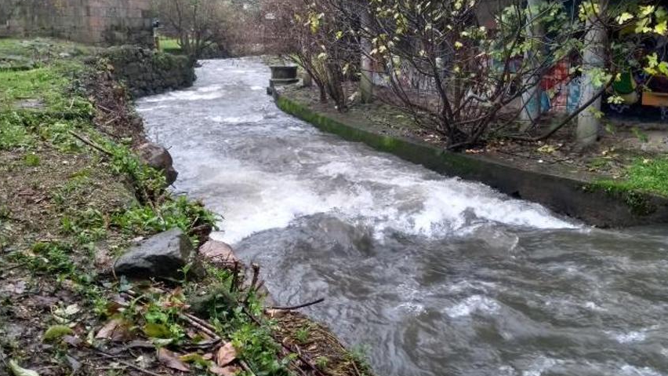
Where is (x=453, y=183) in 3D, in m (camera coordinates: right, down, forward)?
(1.86, -0.07, 9.20)

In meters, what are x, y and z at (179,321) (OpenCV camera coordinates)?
(-0.76, 0.66, 2.92)

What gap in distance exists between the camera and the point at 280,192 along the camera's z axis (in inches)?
349

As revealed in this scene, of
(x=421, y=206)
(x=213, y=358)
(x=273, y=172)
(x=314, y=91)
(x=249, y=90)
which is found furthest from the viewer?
(x=249, y=90)

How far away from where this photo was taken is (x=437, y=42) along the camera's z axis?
29.7 ft

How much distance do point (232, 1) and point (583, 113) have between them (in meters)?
24.1

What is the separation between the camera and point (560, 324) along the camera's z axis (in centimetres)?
504

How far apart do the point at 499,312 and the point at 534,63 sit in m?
5.17

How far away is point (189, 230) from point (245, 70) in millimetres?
26565

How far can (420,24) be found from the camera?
29.5ft

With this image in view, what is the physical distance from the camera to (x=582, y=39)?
8377 millimetres

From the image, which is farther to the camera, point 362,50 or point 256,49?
point 256,49

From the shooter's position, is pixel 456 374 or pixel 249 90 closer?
pixel 456 374

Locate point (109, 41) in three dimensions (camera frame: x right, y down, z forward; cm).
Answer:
(-730, -474, 1921)

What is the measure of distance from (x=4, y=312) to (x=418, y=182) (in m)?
7.19

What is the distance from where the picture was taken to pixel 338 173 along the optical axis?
9.93 metres

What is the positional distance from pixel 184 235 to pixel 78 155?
7.46 ft

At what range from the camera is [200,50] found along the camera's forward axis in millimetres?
30262

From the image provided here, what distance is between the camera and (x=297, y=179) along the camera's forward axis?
9.66 m

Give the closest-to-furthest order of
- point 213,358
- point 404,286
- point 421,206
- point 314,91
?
point 213,358, point 404,286, point 421,206, point 314,91

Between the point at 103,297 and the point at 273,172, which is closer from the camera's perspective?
the point at 103,297

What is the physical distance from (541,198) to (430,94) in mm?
4386

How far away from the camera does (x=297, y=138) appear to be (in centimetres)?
1291
